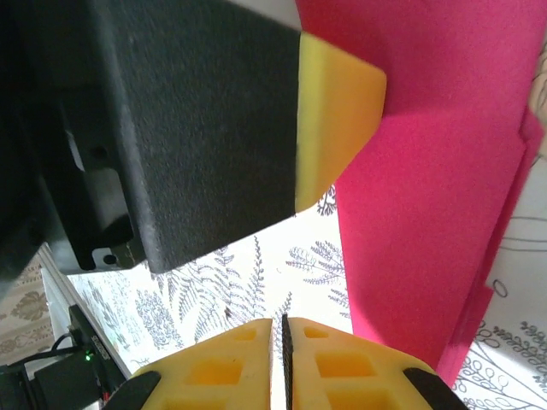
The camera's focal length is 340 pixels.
The side offset from the fingertips to the pink paper at (426, 192) works out to 4.0 cm right.
Ignoring sideways offset, the pink paper at (426, 192) is ahead of the fingertips along the tool axis by 1.4 cm.
